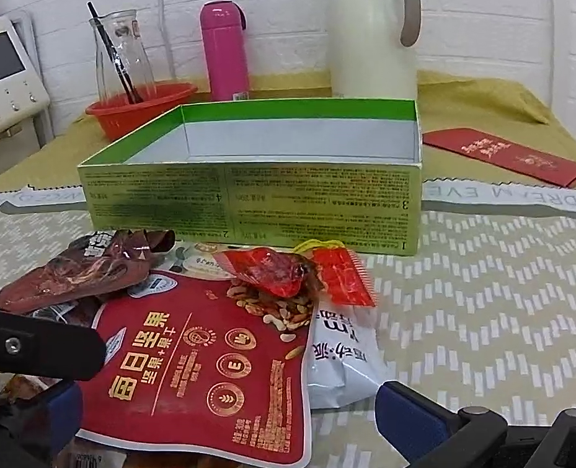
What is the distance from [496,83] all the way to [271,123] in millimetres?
417

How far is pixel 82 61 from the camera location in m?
0.801

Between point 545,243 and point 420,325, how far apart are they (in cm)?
15.5

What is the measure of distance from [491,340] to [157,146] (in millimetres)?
394

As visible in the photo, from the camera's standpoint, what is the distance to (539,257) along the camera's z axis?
314mm

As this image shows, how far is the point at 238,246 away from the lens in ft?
1.180

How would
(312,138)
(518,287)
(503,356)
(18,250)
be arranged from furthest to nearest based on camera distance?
(312,138), (18,250), (518,287), (503,356)

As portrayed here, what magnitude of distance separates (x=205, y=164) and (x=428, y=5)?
1.787ft

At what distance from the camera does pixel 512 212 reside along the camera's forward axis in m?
0.380

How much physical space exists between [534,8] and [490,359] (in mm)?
663

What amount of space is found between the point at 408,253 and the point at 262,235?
11.0 centimetres

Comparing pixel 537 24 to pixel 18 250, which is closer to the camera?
pixel 18 250

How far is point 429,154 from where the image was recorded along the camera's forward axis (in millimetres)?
526

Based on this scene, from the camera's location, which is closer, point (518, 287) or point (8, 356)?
point (8, 356)

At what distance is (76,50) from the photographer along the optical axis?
793mm

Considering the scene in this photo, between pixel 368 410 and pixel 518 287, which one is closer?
pixel 368 410

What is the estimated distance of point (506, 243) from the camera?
33.5 centimetres

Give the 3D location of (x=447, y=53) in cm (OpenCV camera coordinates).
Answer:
(26.8, -29.8, 69.4)

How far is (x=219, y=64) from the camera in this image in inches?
26.95

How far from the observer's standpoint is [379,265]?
0.321 m

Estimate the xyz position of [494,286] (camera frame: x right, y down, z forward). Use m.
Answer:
(0.140, 0.033, 0.288)

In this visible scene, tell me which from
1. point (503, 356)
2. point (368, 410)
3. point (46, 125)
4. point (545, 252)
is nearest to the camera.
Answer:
point (368, 410)

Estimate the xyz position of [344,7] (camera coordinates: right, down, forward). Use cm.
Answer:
(8.7, -32.1, 60.1)
